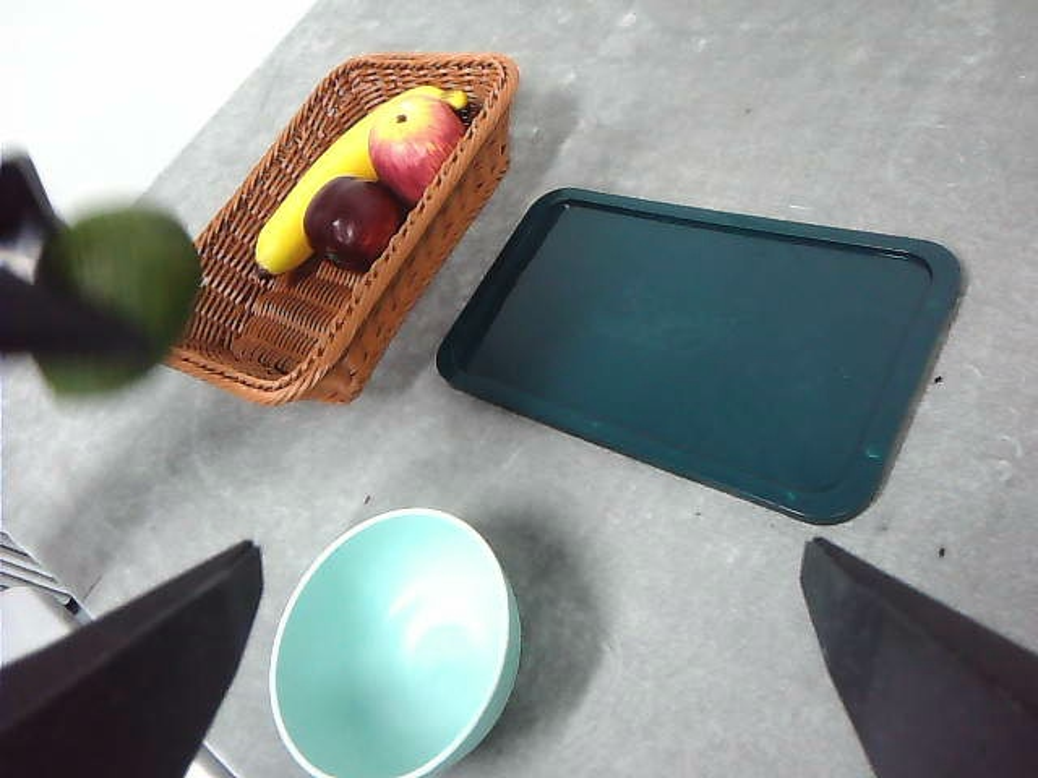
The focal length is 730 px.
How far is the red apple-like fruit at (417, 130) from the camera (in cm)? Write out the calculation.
Physical span ≈ 6.7 cm
Endpoints: (383, 180), (439, 99)
Span in the image = √((439 - 383)² + (180 - 99)²) = 98 px
Depth = focal length × physical span / span in the image = 730 × 6.7 / 98 = 49.9 cm
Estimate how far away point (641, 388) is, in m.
0.40
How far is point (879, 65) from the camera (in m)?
0.46
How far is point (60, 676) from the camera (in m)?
0.08
